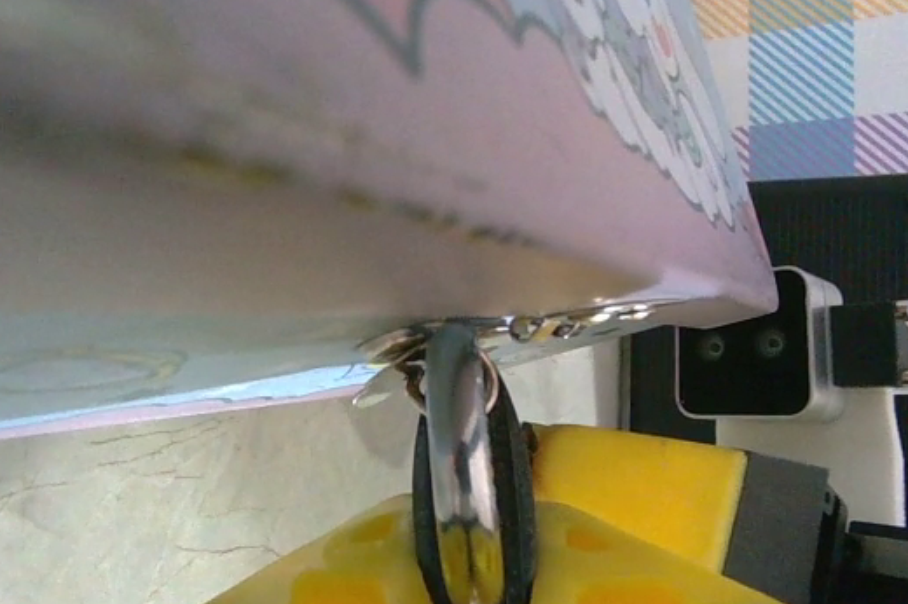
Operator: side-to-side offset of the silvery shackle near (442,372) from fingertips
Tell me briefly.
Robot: Close to 0.6 cm to the left.
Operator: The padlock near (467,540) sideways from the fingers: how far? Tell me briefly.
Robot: 0.3 cm to the left, approximately.
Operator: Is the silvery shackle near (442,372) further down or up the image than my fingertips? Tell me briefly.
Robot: In the image, the silvery shackle near (442,372) appears further up.
